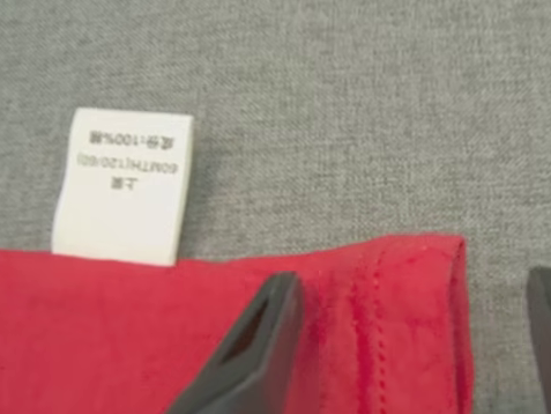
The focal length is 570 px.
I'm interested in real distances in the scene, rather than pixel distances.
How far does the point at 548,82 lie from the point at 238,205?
0.074m

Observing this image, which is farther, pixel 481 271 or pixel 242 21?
pixel 242 21

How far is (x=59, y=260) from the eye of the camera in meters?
0.127

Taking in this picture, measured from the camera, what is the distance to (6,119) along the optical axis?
158mm

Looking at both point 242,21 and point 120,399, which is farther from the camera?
point 242,21

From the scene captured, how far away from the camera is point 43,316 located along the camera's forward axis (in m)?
0.125

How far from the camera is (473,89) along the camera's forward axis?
0.407 ft

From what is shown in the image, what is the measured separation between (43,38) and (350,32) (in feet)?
0.271

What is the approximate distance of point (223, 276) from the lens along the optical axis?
0.392 feet

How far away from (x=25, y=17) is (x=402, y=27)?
103mm

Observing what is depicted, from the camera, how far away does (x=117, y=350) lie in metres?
0.119

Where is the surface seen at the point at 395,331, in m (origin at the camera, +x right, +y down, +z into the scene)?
(0.021, 0.021, 0.096)

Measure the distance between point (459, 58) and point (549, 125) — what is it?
0.026 m

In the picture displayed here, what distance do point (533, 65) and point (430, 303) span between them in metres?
0.064

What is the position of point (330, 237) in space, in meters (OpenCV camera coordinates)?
(0.012, 0.007, 0.120)

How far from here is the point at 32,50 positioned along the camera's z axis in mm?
166

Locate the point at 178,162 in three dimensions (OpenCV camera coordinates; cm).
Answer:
(-1.9, -0.9, 12.4)

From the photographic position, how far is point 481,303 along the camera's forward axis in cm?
10.6

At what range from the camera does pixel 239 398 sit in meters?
0.082

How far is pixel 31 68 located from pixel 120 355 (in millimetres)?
84
